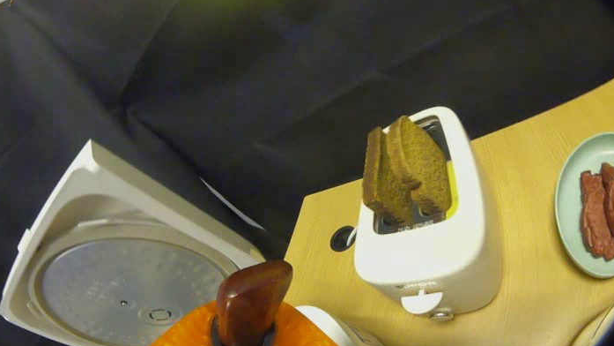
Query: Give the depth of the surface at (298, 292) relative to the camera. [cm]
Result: The range from the camera to the surface at (298, 292) is 47.4 cm.
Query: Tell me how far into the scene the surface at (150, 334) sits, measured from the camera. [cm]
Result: Seen from the camera, the surface at (150, 334) lies at a depth of 20.9 cm.
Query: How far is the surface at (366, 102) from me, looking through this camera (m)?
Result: From where the picture was taken, the surface at (366, 102) is about 0.486 m away.
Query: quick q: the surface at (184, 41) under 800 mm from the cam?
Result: Yes.
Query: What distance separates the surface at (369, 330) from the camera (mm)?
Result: The surface at (369, 330) lies at roughly 331 mm from the camera.
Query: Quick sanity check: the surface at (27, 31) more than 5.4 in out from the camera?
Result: Yes.
